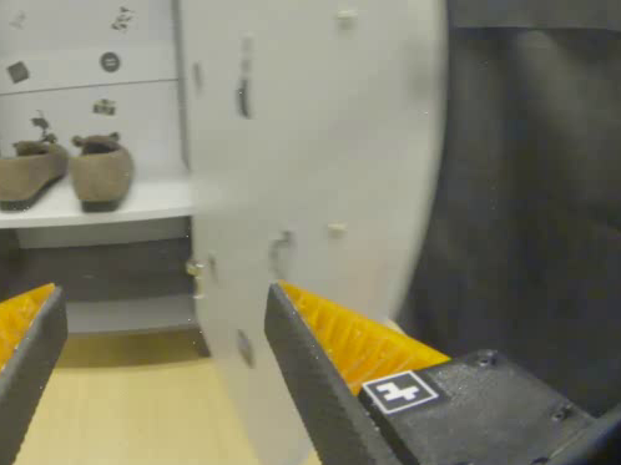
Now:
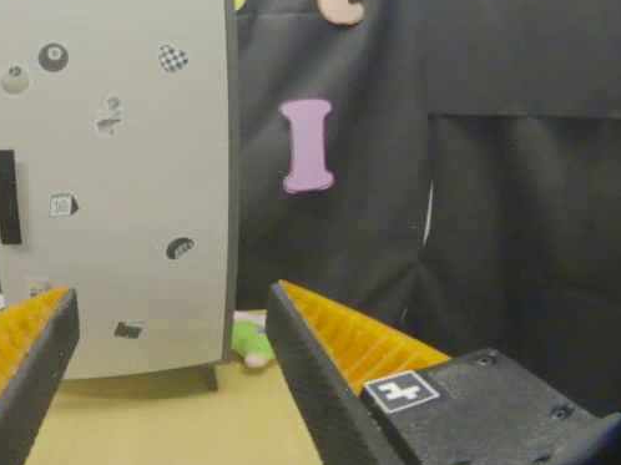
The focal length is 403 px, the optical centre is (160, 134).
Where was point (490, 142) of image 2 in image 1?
[494, 55]
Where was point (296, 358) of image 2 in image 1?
on the gripper
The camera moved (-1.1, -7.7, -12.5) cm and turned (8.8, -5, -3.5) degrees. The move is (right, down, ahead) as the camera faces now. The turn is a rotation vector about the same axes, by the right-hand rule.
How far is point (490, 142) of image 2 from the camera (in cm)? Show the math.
Match in image 1: (494, 55)
Lens distortion: too large to triangulate
Depth by eye ≈ 76.1 cm
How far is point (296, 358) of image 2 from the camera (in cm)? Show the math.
Match in image 1: it moves with the camera, so can't triangulate
Depth by eye ≈ 10.8 cm
